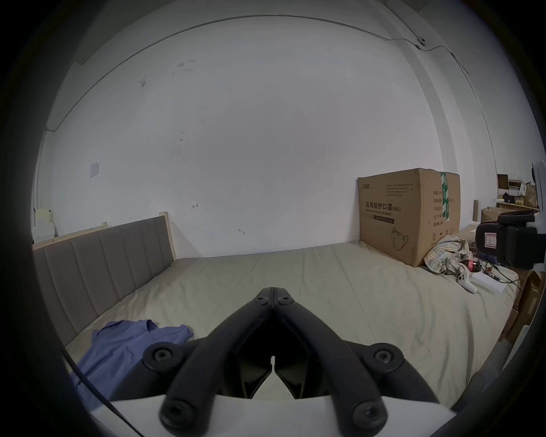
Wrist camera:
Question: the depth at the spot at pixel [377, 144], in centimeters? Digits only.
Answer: 108.9

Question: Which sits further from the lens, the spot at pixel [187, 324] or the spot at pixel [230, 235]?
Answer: spot at pixel [230, 235]

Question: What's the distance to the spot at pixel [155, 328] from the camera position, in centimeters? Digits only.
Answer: 35.5

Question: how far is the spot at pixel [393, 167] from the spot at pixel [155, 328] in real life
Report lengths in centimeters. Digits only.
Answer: 183.0

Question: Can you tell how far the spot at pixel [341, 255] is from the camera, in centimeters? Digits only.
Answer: 91.8

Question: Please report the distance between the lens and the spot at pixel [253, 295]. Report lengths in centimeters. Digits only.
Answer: 60.8

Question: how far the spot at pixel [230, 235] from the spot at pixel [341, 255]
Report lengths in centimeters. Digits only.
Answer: 77.3

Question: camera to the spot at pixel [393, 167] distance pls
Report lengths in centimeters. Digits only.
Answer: 112.1

